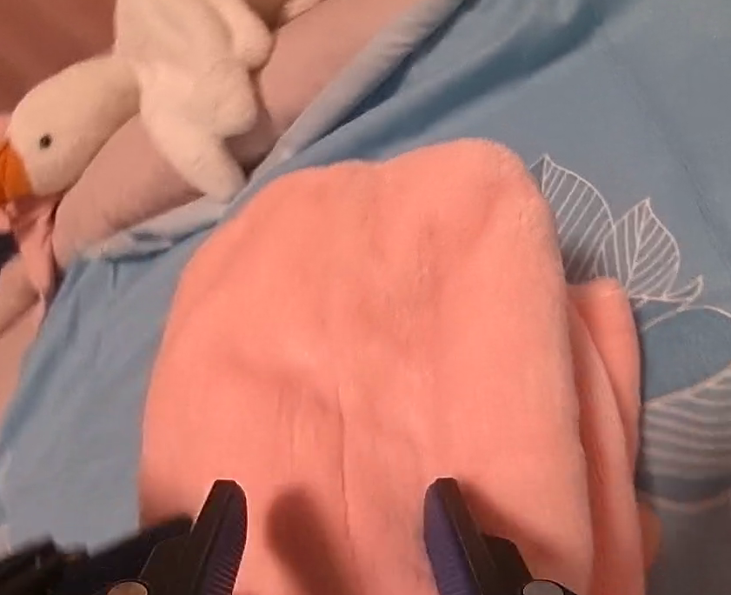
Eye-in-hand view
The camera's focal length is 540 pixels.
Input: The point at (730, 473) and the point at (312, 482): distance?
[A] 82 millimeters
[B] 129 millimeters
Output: [B] 129 millimeters
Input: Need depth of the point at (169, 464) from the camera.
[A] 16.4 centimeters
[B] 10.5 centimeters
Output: [A] 16.4 centimeters
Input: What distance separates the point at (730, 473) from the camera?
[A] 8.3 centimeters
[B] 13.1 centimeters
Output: [B] 13.1 centimeters
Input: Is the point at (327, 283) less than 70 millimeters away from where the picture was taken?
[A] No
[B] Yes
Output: [A] No
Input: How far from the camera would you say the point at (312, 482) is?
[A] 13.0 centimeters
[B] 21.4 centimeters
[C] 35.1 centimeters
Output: [A] 13.0 centimeters
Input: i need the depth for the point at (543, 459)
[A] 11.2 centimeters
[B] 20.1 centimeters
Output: [A] 11.2 centimeters
